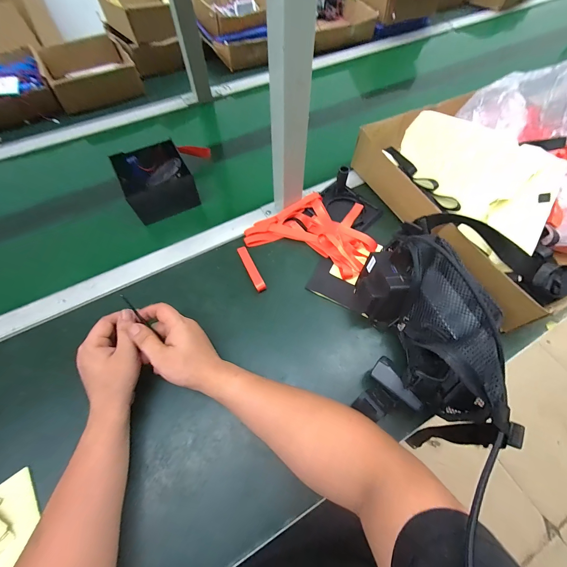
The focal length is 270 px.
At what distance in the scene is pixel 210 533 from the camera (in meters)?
0.31

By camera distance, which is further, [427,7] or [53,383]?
[427,7]

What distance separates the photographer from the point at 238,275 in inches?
17.91

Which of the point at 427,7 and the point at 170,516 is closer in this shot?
the point at 170,516

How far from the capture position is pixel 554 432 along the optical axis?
1005 mm

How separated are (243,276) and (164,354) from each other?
17.6 centimetres

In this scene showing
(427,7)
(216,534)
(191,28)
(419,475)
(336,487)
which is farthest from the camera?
(427,7)

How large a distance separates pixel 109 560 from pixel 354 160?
2.249 ft

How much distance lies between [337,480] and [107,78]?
936 mm

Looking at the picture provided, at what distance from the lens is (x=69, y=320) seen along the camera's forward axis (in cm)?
42.8

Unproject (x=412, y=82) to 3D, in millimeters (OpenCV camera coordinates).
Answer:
(485, -755, 1029)

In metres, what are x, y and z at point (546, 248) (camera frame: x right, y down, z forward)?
(0.389, -0.052, 0.405)

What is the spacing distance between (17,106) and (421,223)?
886mm

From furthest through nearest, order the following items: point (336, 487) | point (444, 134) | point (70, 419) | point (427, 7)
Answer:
1. point (427, 7)
2. point (444, 134)
3. point (70, 419)
4. point (336, 487)

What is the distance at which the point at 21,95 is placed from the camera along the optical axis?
618mm

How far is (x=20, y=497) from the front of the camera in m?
0.32

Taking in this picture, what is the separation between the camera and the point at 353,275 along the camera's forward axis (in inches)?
17.56

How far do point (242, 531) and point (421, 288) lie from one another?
368 mm

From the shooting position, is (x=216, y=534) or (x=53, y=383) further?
(x=53, y=383)

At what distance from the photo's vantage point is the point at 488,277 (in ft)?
1.28

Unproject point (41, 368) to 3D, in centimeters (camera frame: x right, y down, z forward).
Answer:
(-35.4, 12.4, 40.1)

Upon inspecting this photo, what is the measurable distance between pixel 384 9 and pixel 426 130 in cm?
60.5

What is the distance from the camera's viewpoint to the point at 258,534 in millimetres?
312
